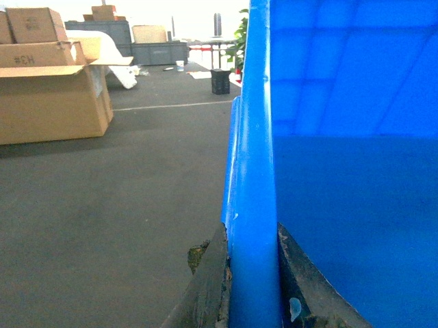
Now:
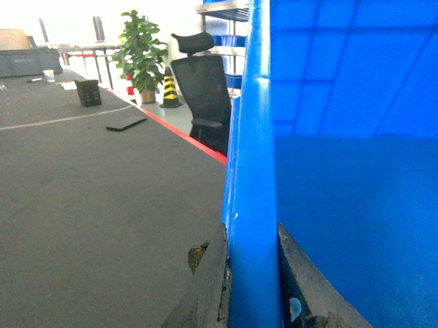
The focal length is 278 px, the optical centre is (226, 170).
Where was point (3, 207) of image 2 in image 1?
[173, 168]
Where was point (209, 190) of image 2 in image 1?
hidden
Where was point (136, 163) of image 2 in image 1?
hidden
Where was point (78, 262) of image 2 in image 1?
hidden
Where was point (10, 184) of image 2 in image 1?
[173, 151]
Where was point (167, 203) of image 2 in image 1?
hidden
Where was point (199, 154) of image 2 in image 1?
hidden
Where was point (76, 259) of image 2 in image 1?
hidden
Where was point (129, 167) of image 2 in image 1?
hidden
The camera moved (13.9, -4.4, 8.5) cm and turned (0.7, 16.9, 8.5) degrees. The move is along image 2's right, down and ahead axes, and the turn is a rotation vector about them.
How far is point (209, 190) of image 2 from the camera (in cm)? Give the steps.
In image 1: hidden, so can't triangulate
Estimated depth ≈ 68.8 cm
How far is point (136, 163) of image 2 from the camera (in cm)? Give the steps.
In image 1: hidden, so can't triangulate
Estimated depth ≈ 83.1 cm
